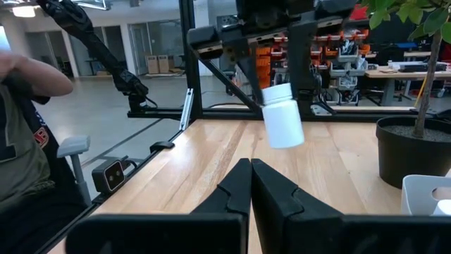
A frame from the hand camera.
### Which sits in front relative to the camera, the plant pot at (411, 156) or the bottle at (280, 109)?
The bottle

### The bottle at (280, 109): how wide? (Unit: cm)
About 3.8 centimetres

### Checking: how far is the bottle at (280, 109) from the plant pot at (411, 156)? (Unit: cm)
About 26.4 centimetres

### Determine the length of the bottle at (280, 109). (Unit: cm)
About 6.7 centimetres

